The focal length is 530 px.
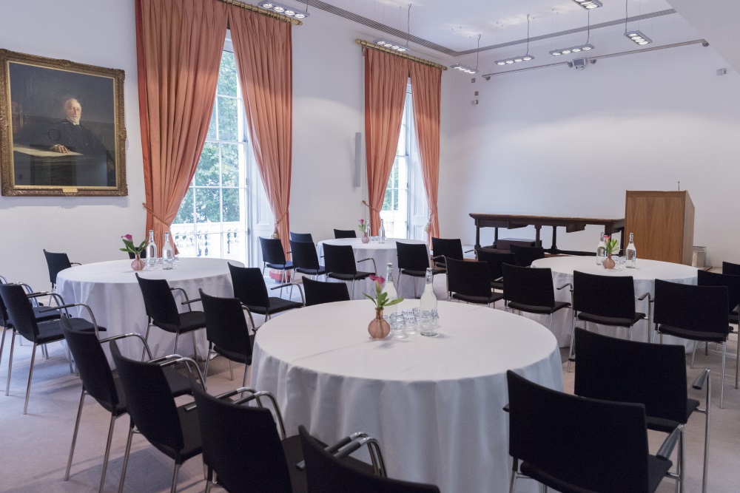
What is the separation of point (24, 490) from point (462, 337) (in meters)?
2.30

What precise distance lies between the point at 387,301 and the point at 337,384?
0.62 m

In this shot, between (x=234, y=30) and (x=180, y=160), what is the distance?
78.7 inches

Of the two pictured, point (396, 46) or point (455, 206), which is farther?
point (455, 206)

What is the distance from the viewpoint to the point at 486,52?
1066 centimetres

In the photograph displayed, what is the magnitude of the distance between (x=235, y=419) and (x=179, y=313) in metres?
2.76

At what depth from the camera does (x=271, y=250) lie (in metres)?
6.84

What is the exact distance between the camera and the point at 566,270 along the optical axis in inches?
191

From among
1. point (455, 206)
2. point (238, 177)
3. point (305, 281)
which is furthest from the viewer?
point (455, 206)

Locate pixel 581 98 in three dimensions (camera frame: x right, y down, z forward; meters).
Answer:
(3.88, -2.72, 9.80)

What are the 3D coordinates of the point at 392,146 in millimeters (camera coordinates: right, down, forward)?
(410, -1813, 9688)

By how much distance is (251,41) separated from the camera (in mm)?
7352

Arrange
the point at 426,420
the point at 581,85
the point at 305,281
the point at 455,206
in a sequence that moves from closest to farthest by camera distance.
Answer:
the point at 426,420, the point at 305,281, the point at 581,85, the point at 455,206

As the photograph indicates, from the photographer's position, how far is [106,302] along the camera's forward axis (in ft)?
13.1

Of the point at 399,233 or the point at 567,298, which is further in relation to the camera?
the point at 399,233

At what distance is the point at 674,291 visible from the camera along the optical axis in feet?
12.6

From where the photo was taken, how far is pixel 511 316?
302 centimetres

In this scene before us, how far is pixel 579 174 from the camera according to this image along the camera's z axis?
9.95 meters

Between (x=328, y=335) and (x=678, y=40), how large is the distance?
348 inches

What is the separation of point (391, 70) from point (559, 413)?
8687mm

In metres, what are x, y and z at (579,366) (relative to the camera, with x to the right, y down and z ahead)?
(0.94, 0.54, 2.39)

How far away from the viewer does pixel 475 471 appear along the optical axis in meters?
2.11

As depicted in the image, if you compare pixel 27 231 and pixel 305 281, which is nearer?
pixel 305 281
